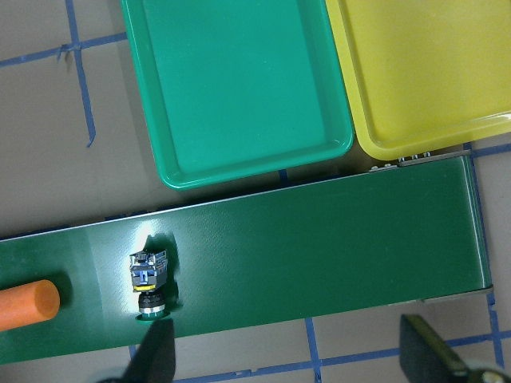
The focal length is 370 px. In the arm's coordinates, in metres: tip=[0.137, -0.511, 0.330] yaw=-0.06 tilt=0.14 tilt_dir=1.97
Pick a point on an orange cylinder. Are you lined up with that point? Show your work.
Orange cylinder: at (29, 303)
Where the gripper would land: (284, 246)
Error right in the picture ~ -0.283 m
Error up in the picture ~ -0.055 m
Picture right, in the arm's axes = (cos(yaw), sin(yaw)) = (cos(-0.06), sin(-0.06)) = (0.998, -0.060)
Picture up, in the arm's axes = (-sin(yaw), cos(yaw)) = (0.060, 0.998)
Move = error right * picture right + error up * picture up = -0.283 * (0.998, -0.060) + (-0.055) * (0.060, 0.998) = (-0.286, -0.038) m
New position = tip + move = (0.137, -0.511) + (-0.286, -0.038) = (-0.149, -0.549) m
Distance to move = sqrt((-0.286)**2 + (-0.038)**2) = 0.289 m
Lined up (within 0.02 m)? 0.289 >= 0.02, so no
